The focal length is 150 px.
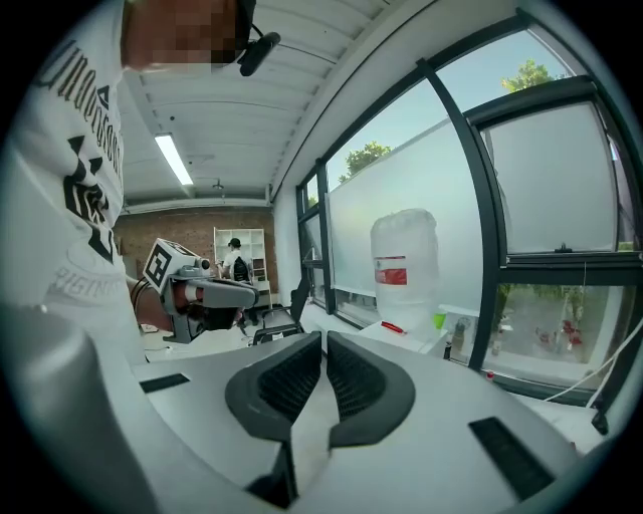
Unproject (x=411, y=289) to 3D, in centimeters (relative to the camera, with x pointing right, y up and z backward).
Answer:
(29.4, -10.8, -46.2)

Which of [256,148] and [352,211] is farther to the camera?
[256,148]

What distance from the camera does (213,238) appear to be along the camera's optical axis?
2.958 meters

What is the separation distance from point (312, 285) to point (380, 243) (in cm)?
233.7

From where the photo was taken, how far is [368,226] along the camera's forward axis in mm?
1413

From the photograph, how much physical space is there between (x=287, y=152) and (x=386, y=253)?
2346 millimetres

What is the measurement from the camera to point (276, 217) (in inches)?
132.55

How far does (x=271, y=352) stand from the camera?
0.232ft

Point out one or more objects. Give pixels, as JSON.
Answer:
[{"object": "ceiling strip light", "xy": [174, 159]}]

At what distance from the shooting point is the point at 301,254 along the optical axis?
2929 mm

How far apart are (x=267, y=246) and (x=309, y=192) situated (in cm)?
170.8

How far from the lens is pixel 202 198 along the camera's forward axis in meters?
2.776

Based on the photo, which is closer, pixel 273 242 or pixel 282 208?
pixel 282 208

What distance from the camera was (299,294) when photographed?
146.4cm

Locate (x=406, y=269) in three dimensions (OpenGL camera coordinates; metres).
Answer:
(0.276, -0.040, -0.471)

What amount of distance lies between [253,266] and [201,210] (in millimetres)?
1822

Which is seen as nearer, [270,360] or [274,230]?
[270,360]

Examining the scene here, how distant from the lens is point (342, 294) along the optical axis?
201.0 centimetres
